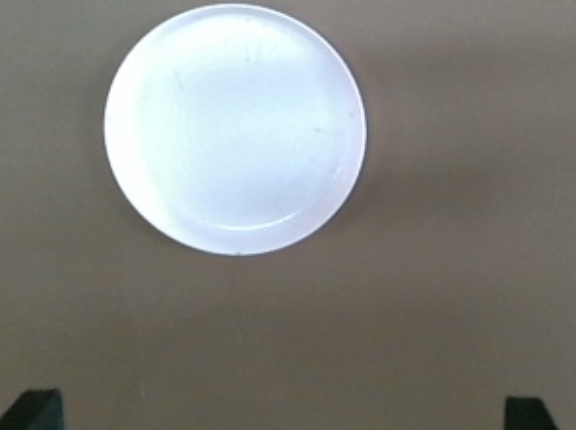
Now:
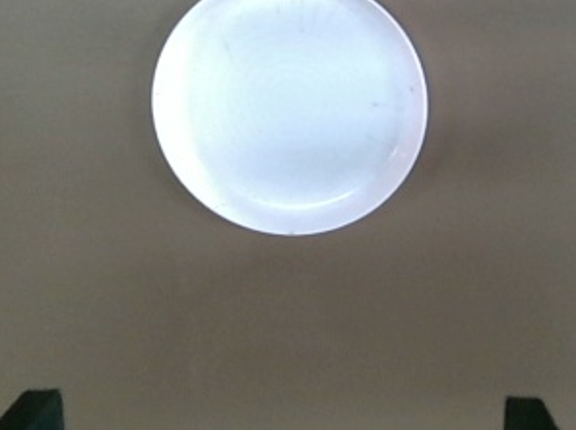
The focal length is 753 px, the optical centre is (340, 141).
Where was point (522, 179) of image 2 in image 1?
[457, 200]
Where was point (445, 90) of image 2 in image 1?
[382, 116]
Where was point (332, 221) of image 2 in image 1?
[278, 241]
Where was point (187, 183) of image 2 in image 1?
[137, 205]
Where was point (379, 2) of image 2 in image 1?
[320, 34]
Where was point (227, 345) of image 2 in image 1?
[176, 366]
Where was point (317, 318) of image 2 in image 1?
[263, 338]
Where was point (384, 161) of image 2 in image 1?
[327, 184]
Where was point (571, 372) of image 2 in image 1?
[508, 388]
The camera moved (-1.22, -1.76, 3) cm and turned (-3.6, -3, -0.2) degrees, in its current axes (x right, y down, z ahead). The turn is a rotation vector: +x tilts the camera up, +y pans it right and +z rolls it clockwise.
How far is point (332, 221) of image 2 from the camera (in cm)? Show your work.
Same point in image 1: (278, 241)
Lens distortion: small
Without the rotation = (278, 241) rotated by (3.6, 3, 0.2) degrees = (318, 193)
Disparity in y = 193 − 221 = -28 px
Pixels from centre = 193 − 141 = 52 px
Depth = (focal length × move down − pixels from centre × move ahead) / disparity = (753 × (-1.76) − 52 × 3) / (-28) = (-1325.28 − 156) / (-28) = -1481.28 / (-28) = 52.9 cm
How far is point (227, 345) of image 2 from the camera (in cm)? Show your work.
Same point in image 1: (176, 366)
Lens distortion: small
Without the rotation = (176, 366) rotated by (3.6, 3, 0.2) degrees = (219, 313)
Disparity in y = 313 − 345 = -32 px
Pixels from centre = 313 − 141 = 172 px
Depth = (focal length × move down − pixels from centre × move ahead) / disparity = (753 × (-1.76) − 172 × 3) / (-32) = (-1325.28 − 516) / (-32) = -1841.28 / (-32) = 57.5 cm
